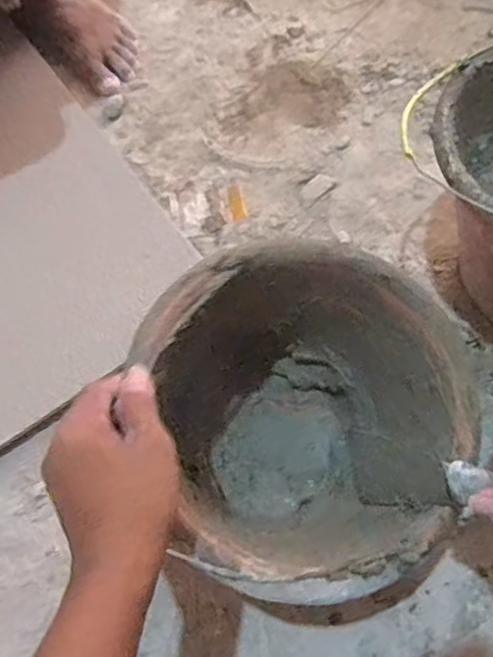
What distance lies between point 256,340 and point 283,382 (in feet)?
0.158

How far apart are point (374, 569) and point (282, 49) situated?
70.4 cm

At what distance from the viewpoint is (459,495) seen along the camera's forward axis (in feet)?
1.336

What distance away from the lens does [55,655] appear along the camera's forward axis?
10.90 inches

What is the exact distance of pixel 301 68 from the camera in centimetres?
84.3

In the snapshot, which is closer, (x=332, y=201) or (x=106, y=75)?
(x=332, y=201)

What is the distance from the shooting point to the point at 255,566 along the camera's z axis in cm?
39.2

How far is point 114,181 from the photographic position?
75.5 centimetres

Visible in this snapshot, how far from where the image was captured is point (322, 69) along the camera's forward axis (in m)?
0.837

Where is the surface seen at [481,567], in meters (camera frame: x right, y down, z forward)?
(0.214, 0.217, 0.542)

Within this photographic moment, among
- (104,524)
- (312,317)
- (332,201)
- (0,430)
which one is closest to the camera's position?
(104,524)

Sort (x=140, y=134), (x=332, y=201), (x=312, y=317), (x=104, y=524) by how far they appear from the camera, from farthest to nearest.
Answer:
1. (x=140, y=134)
2. (x=332, y=201)
3. (x=312, y=317)
4. (x=104, y=524)

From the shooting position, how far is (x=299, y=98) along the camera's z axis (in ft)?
2.690

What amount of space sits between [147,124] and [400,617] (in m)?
0.645

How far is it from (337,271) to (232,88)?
45.1 centimetres

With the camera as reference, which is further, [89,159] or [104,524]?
[89,159]

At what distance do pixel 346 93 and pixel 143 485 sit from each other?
629 millimetres

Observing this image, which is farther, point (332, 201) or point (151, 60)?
point (151, 60)

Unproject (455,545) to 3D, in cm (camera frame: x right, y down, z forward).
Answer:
(19.0, 19.8, 54.8)

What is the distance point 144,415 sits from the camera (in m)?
0.375

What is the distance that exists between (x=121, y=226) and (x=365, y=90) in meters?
0.355

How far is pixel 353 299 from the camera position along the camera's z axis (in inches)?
20.01

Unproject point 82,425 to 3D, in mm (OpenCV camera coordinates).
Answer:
(-94, 57, 369)
